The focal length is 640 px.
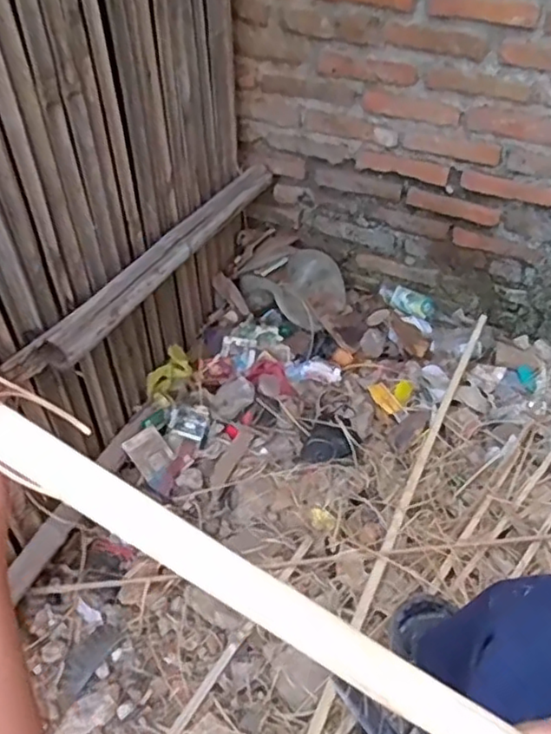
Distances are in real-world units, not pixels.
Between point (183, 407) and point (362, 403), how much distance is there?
377 millimetres

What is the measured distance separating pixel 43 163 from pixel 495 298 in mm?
1073

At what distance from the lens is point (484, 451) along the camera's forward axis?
4.295ft

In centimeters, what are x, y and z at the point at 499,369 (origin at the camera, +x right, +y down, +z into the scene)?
(54.7, 0.5, 150.7)

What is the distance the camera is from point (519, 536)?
1140mm

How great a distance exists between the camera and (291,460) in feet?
4.258

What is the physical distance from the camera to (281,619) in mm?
307

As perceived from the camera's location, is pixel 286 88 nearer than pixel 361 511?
No

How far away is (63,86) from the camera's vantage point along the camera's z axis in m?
0.980

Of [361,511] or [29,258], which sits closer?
[29,258]

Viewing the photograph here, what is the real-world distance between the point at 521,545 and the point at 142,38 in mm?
1104

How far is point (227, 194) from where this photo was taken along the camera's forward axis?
1494mm

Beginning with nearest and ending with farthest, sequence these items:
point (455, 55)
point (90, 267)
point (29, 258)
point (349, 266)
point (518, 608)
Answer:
point (518, 608) → point (29, 258) → point (90, 267) → point (455, 55) → point (349, 266)

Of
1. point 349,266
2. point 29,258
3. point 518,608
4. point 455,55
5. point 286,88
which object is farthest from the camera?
point 349,266

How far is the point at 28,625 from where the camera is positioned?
1115mm

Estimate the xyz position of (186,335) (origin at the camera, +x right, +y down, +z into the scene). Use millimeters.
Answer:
(-203, -74, 1535)

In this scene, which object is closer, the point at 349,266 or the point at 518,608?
the point at 518,608

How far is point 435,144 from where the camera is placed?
4.623 feet

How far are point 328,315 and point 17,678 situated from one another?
1321 mm

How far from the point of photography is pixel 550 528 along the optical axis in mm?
1154

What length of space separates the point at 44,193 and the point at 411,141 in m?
0.825

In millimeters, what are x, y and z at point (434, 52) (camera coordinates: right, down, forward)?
(335, -656, 1311)

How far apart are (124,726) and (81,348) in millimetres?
573
